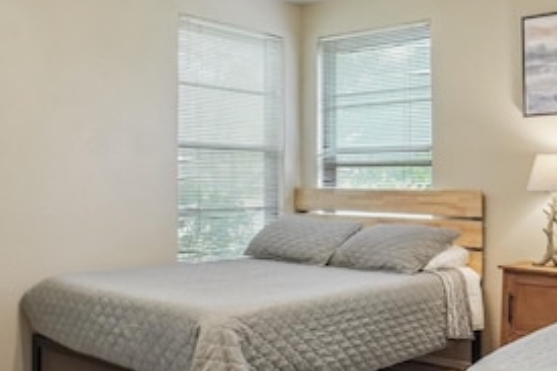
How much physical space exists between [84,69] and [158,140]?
60cm

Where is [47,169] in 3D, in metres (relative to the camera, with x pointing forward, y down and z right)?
(3.69, -0.08, -1.19)

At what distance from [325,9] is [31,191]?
239 centimetres

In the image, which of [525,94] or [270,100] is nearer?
[525,94]

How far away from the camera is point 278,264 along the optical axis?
162 inches

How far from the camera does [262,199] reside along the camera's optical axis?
4.83 metres

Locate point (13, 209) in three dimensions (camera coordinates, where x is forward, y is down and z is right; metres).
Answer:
(3.55, 0.12, -1.31)

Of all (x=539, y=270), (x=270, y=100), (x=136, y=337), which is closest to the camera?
(x=136, y=337)

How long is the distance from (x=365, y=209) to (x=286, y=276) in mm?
1154

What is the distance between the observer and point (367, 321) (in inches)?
125

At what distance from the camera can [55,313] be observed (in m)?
3.41

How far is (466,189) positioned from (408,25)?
44.5 inches

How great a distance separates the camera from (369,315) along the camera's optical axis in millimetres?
3190

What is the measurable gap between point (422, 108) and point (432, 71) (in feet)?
0.78

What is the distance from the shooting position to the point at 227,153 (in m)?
4.58

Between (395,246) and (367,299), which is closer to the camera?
(367,299)

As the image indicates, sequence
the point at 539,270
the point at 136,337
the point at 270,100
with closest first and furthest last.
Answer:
the point at 136,337
the point at 539,270
the point at 270,100

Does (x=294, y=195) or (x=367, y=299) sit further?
(x=294, y=195)

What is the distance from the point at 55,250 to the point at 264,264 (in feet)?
3.77

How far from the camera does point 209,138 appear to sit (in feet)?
14.7

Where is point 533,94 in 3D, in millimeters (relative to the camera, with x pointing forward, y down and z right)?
(3870, -514, 1442)

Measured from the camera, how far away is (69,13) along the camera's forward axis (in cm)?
377

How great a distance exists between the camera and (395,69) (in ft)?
14.9
